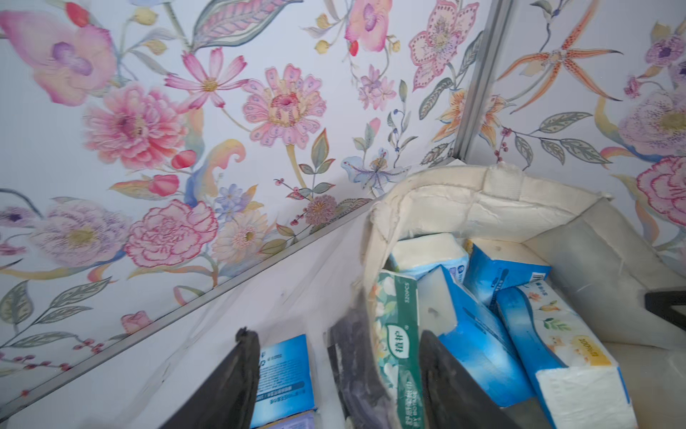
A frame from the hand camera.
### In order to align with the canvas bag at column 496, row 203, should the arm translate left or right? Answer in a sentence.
I'm going with right.

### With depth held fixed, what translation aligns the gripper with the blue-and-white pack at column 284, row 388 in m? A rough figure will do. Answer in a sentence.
The offset is 0.08 m to the left and 0.28 m down.

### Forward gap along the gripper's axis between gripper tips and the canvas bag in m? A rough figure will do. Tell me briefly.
0.19 m more.

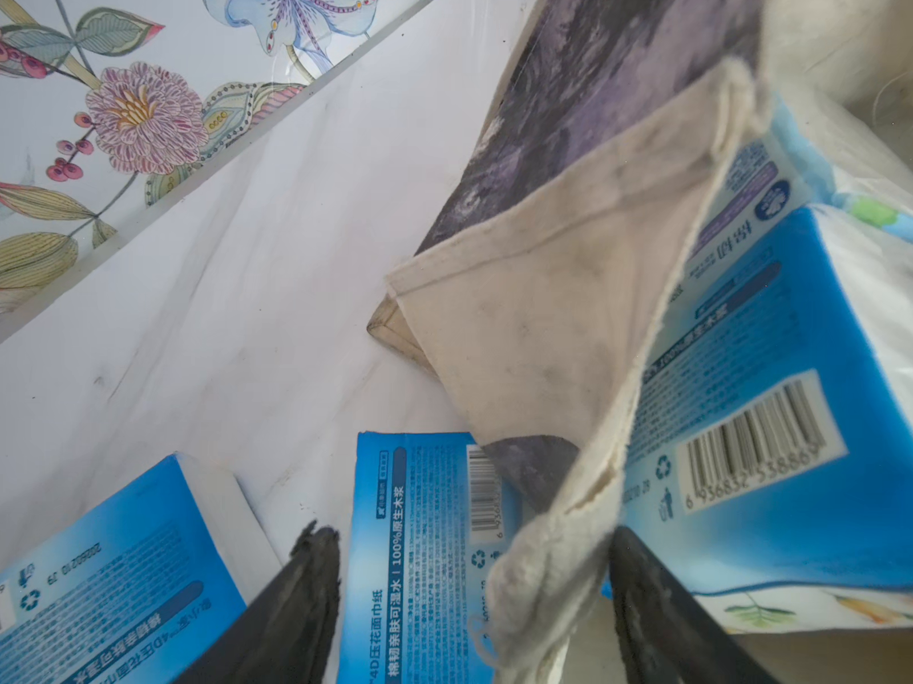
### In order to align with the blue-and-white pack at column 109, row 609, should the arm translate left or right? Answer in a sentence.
I'm going with left.

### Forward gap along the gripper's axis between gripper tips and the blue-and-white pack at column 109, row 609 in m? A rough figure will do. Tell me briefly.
0.04 m more.

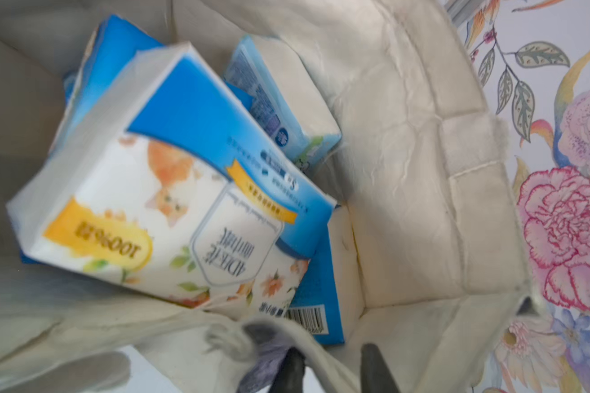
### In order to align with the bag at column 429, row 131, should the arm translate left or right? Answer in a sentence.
I'm going with right.

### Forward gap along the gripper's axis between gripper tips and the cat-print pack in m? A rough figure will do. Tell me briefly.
0.05 m more.

